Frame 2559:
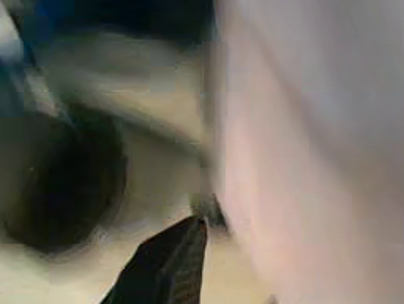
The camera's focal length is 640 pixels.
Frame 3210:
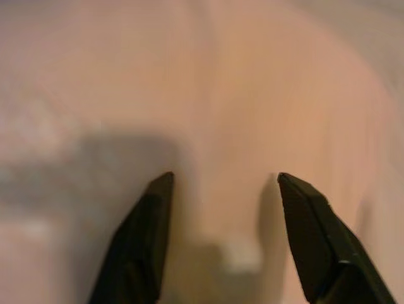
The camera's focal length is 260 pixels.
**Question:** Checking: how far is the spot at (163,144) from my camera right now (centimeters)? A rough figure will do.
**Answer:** 11 centimeters

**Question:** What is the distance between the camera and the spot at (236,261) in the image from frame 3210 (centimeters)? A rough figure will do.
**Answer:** 11 centimeters

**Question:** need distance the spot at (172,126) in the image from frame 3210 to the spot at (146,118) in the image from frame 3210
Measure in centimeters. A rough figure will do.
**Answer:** 1 centimeter

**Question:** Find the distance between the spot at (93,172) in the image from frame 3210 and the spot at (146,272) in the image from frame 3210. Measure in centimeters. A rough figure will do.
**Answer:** 4 centimeters

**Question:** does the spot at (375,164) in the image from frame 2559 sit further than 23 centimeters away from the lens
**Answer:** no

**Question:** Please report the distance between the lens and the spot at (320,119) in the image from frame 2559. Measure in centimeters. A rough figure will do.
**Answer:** 13 centimeters

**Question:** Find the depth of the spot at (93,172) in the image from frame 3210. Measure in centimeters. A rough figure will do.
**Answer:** 10 centimeters

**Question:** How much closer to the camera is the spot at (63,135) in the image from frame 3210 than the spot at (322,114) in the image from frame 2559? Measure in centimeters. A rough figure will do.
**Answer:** 4 centimeters

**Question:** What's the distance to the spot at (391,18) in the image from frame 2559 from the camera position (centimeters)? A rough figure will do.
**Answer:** 10 centimeters

